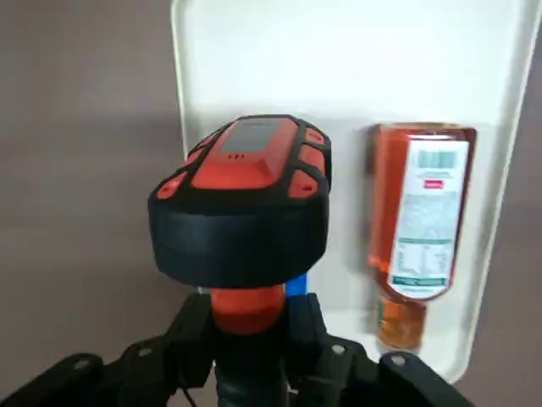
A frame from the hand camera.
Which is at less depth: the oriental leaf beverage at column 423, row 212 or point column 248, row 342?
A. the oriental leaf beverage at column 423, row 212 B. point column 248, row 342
B
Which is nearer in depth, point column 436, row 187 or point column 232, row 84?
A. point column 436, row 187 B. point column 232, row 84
A
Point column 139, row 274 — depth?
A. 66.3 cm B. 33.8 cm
B
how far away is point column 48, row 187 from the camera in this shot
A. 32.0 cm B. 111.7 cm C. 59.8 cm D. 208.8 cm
A
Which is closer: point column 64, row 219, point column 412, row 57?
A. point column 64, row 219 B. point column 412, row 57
B
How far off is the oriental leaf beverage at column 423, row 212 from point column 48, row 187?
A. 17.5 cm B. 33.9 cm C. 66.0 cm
B
